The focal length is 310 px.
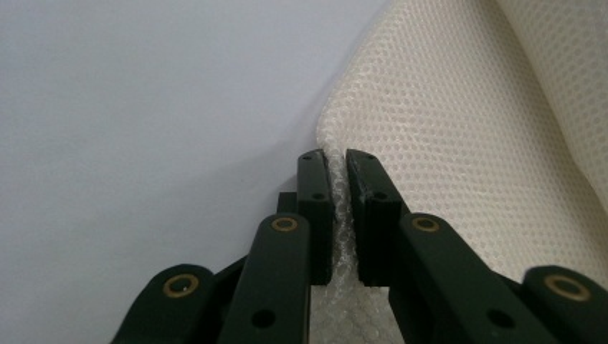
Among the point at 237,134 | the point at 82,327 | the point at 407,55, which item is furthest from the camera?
the point at 407,55

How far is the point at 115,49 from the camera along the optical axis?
109 millimetres

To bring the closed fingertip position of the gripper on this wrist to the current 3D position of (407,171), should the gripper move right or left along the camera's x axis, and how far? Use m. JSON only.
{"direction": "right", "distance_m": 0.036}

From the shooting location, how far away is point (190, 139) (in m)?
0.110

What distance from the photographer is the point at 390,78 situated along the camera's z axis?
0.144 metres

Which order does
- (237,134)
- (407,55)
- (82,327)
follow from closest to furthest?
(82,327), (237,134), (407,55)

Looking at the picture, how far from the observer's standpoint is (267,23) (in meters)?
0.131

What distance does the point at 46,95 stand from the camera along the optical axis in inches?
3.91

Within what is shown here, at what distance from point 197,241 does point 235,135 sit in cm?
4.0

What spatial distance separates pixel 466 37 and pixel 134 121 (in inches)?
6.93

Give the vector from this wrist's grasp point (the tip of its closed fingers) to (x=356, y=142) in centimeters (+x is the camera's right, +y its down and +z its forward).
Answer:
(1.1, -1.4, 1.2)

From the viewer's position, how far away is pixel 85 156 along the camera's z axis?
9.9 centimetres

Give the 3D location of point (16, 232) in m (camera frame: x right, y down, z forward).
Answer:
(-0.083, 0.017, 0.089)

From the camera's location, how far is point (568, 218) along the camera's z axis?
17.6 centimetres

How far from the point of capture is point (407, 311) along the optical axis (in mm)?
72

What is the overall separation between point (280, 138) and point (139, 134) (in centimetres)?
4.9

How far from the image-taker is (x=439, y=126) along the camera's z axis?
0.156 metres

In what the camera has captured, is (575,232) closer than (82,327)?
No

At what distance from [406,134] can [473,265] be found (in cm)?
9.0

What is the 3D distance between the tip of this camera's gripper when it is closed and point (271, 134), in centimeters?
2.9

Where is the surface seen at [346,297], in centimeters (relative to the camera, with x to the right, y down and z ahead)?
(1.2, 3.7, 9.1)

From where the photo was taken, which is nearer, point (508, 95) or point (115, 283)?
point (115, 283)

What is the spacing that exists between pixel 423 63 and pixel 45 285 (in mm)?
178

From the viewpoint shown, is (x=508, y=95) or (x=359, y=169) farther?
(x=508, y=95)

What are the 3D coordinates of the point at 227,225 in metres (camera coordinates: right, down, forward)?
(-0.026, 0.018, 0.107)

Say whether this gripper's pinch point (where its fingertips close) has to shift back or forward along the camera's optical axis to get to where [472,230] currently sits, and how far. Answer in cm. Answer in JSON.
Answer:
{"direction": "forward", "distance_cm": 3.6}

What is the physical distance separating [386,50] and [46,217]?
145 millimetres
